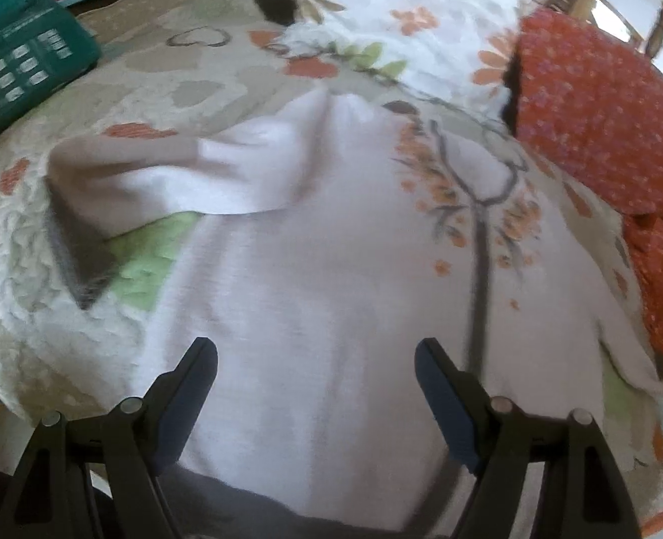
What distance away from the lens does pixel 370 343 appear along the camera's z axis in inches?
7.82

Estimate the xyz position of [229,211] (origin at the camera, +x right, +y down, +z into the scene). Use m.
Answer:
(-0.075, -0.042, 0.217)

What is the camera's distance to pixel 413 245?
0.257 meters

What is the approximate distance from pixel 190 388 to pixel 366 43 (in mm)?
526

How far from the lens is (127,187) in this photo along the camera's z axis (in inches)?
7.00

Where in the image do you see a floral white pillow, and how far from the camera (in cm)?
(411, 12), 36.5 cm

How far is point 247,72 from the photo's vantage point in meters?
0.345

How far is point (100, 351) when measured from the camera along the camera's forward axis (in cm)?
14.5

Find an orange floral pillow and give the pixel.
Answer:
(607, 117)

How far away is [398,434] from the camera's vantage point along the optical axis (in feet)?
0.567

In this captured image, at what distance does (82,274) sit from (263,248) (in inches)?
4.80

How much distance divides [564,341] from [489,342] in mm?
125

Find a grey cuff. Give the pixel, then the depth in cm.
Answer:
(74, 243), 12.6 cm

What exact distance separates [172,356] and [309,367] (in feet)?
0.269

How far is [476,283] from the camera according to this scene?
0.253 meters

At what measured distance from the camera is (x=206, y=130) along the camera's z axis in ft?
0.861

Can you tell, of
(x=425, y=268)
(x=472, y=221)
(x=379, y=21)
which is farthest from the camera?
(x=379, y=21)

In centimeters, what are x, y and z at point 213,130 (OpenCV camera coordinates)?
(-11.4, -13.5, 26.5)

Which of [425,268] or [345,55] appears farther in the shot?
[345,55]

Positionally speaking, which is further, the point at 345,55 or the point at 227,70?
the point at 345,55

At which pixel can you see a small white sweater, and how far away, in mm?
(320, 263), 220 mm
